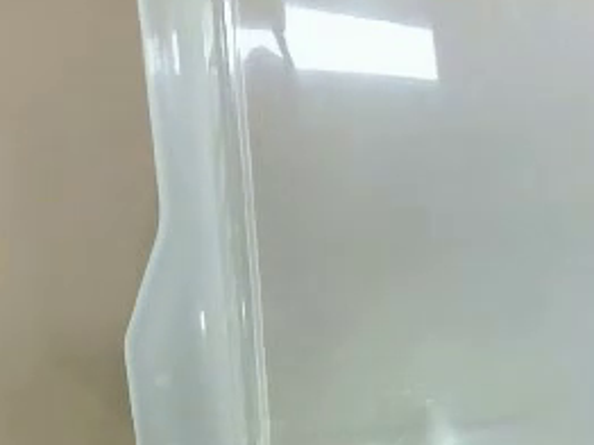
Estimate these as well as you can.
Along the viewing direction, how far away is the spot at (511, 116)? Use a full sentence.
The camera sees the spot at (511, 116) at a depth of 191mm.
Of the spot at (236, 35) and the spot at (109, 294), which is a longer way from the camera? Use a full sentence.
In terms of distance to the camera, between the spot at (236, 35) and the spot at (109, 294) the larger belongs to the spot at (109, 294).
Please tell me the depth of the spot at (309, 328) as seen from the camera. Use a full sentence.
The estimated depth of the spot at (309, 328) from the camera is 199mm.
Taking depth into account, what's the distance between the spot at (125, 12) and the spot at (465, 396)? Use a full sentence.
The straight-line distance between the spot at (125, 12) and the spot at (465, 396) is 129mm.
